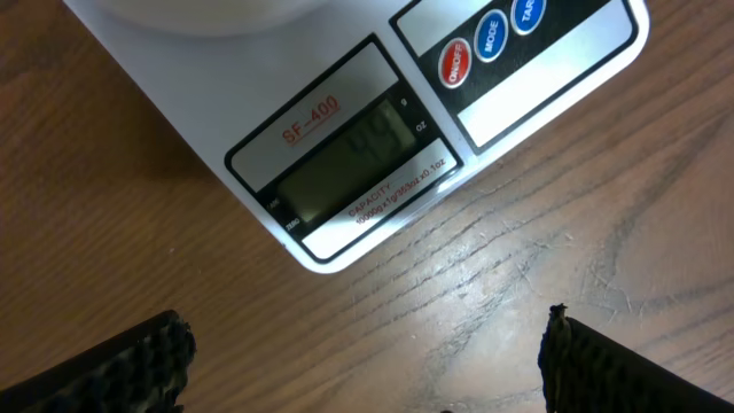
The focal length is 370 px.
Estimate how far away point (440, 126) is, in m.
0.13
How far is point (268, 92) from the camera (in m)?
0.12
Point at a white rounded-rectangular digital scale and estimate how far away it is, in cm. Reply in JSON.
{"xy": [345, 110], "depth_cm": 12.9}
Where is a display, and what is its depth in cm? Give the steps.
Location: (358, 158)
Edge pixels: (292, 208), (403, 123)
Span in the image = √((403 − 292)² + (208 − 123)²) = 140 px
Physical span ≈ 5.1 cm
Distance = focal length × physical span ÷ span in the image = 370 × 5.1 ÷ 140 = 13.5 cm
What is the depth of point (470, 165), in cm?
13.9
